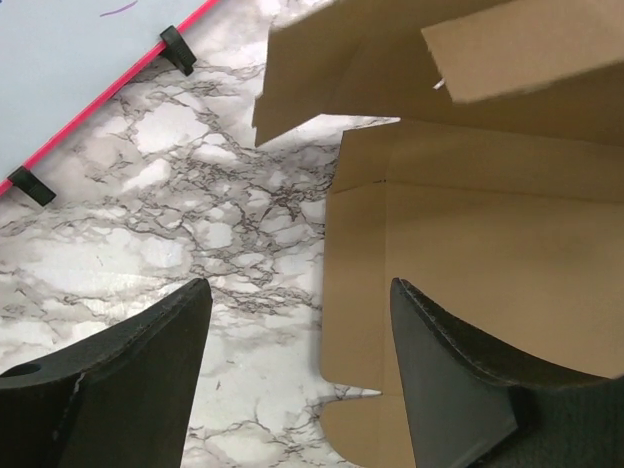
Query: Is the cardboard at (514, 200) to the gripper's left or to its right?
Result: right
Query: Is the whiteboard at (11, 53) to the gripper's left or to its right?
Result: left
Query: Is the black clip at (176, 53) to the gripper's left or to its right?
Result: left
Query: In the approach direction, what's the distance between the fingertips and the cardboard at (514, 200)? No need to be exact. Don't use digits.
Result: twenty centimetres
